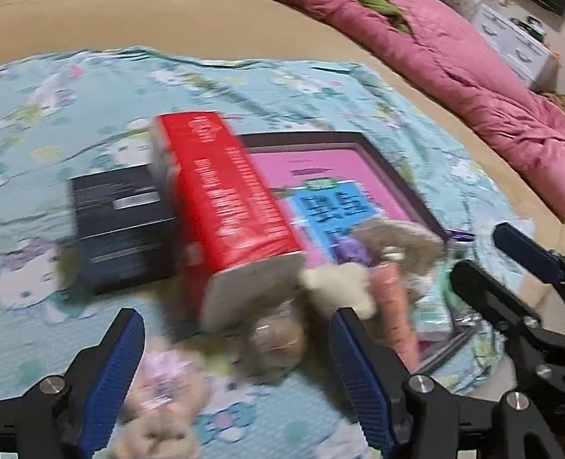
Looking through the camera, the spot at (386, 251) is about 0.307 meters away.
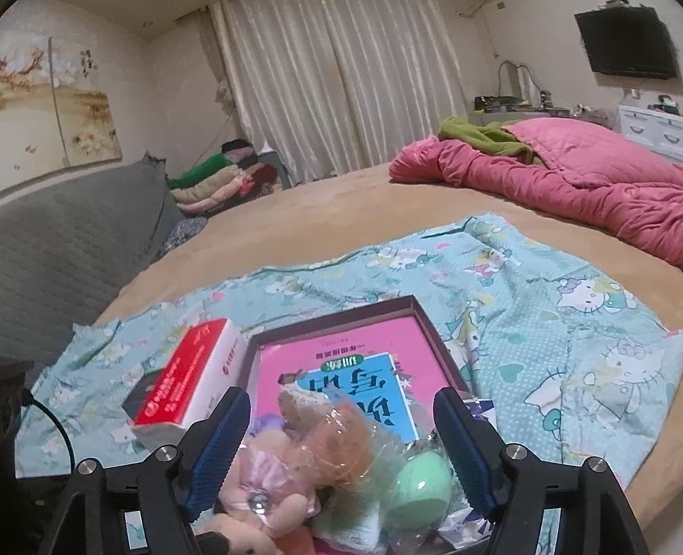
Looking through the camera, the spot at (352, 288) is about 0.514 meters away.
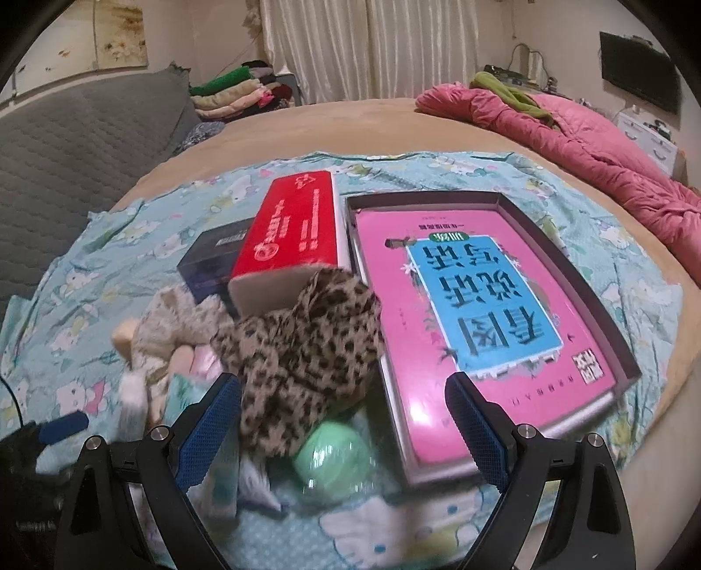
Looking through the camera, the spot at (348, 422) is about 0.170 meters away.
